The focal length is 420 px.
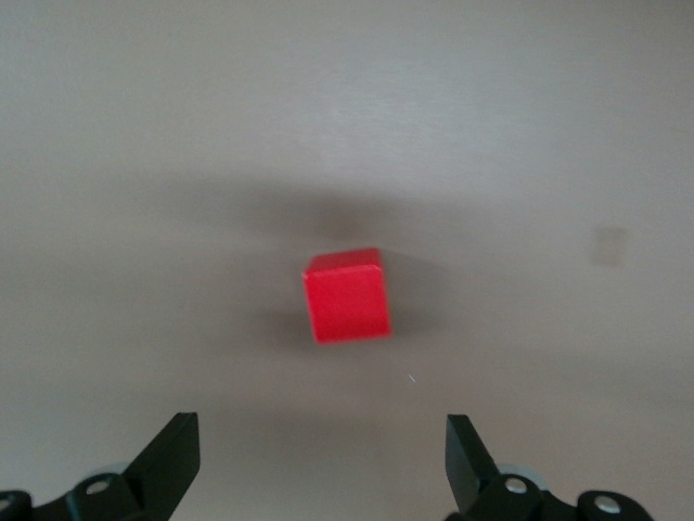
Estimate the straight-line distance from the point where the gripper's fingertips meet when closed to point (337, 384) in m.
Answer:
0.174

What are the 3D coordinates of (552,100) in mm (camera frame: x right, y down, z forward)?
(134, -109, 276)

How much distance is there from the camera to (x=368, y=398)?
0.338 meters

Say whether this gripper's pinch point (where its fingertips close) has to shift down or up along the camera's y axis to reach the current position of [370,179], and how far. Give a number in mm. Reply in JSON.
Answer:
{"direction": "up", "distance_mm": 122}

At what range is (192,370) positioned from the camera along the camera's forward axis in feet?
1.105

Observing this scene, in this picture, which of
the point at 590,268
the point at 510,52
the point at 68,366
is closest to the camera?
the point at 510,52

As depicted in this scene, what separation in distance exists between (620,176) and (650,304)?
100 mm

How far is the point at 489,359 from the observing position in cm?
32.5

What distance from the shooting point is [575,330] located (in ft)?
1.038

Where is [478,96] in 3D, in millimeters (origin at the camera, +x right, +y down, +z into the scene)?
(85, -112, 277)

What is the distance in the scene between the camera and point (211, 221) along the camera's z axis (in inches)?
12.01

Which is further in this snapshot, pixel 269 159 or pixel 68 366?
pixel 68 366

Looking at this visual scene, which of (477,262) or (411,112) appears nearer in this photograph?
(411,112)

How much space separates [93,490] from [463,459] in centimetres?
9.9

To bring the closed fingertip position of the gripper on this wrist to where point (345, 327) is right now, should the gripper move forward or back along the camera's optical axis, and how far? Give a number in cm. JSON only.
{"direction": "forward", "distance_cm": 9.8}

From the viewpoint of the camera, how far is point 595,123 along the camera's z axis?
0.278 metres

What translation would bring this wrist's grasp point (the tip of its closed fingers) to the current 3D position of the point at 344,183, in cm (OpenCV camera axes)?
(0.6, -11.9, 13.0)

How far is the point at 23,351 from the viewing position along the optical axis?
0.338m

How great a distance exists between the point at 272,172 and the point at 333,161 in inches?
1.71

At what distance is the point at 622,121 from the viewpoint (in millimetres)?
277

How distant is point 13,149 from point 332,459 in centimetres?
33.8

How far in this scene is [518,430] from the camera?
1.115ft

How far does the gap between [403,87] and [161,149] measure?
0.567 ft

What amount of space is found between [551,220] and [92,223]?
33.3 cm

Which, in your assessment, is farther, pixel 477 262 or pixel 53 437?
pixel 53 437

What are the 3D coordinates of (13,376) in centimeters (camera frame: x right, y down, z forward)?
(-27.9, 9.2, 34.5)

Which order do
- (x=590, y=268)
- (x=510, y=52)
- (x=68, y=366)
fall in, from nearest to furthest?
(x=510, y=52)
(x=590, y=268)
(x=68, y=366)
